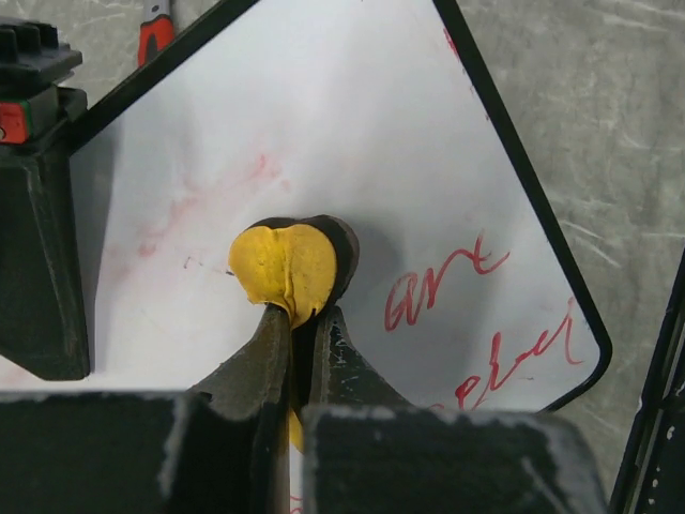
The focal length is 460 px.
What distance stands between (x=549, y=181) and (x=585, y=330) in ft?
0.292

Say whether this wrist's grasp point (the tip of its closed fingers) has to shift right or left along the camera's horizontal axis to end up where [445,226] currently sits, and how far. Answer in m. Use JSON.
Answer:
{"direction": "right", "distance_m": 0.045}

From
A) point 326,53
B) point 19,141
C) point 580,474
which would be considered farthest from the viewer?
point 326,53

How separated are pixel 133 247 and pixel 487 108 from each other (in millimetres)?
118

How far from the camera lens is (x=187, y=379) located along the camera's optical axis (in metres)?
0.175

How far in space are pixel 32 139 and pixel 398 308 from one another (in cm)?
12.5

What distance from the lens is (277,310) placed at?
0.128 m

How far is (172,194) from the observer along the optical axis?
13.6cm

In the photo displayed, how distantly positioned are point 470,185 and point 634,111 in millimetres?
157

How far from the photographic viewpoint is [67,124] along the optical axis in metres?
0.118

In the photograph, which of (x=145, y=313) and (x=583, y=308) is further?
(x=583, y=308)

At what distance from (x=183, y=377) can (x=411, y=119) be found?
0.124m

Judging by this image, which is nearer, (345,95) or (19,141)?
(19,141)

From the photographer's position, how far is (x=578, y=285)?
0.186 m

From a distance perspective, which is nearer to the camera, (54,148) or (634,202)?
(54,148)

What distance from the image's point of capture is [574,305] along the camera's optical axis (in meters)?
0.190

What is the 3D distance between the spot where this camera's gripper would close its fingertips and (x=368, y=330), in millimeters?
35

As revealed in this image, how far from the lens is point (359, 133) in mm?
138

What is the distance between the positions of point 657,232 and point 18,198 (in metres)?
0.260

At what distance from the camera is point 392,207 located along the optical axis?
0.152m

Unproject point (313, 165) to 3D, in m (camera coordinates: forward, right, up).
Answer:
(0.140, -0.009, 0.028)

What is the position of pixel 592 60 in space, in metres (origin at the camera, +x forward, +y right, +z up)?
(0.264, 0.142, 0.112)

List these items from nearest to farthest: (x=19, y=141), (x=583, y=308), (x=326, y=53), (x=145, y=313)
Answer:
(x=19, y=141)
(x=326, y=53)
(x=145, y=313)
(x=583, y=308)

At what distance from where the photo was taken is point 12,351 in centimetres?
13.8

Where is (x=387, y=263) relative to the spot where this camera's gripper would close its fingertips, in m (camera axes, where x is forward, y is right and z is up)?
(0.014, 0.026, 0.016)

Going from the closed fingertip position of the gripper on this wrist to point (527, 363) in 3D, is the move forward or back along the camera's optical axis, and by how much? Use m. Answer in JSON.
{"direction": "forward", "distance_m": 0.054}

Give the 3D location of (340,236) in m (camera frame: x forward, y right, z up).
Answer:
(0.129, -0.001, 0.006)
